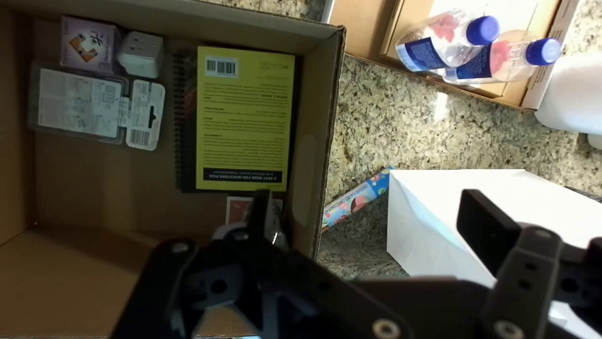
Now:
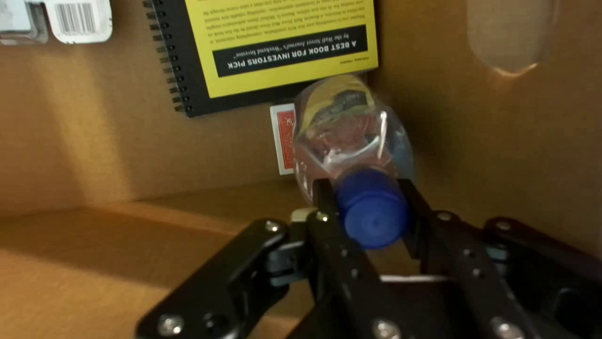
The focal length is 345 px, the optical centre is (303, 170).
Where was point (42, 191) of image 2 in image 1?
[82, 215]
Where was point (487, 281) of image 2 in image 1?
on the gripper
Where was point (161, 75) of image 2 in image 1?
[172, 168]
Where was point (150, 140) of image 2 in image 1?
[154, 200]
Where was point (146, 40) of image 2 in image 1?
[170, 150]
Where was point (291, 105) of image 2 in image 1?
[239, 198]
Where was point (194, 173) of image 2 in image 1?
[174, 222]
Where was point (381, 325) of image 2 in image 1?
on the gripper
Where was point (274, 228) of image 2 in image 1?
on the gripper
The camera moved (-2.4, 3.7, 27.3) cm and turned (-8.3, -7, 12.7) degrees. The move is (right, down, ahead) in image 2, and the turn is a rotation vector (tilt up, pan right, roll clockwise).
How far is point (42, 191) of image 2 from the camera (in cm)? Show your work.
In image 1: (82, 215)
Lens distortion: small
Without the rotation = (82, 215) rotated by (8.3, 7, -12.7) degrees = (149, 203)
Disparity in x = 149 - 42 = 107 px
Pixels from centre = 149 - 303 = -154 px
Depth = (focal length * move right - pixels from centre * move ahead) / disparity = (345 * (-2.4) - (-154) * 27.3) / 107 = (-828 - (-4204.2)) / 107 = 3376.2 / 107 = 31.6 cm
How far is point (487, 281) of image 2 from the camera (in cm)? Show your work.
In image 1: it moves with the camera, so can't triangulate
Depth by eye ≈ 8.6 cm
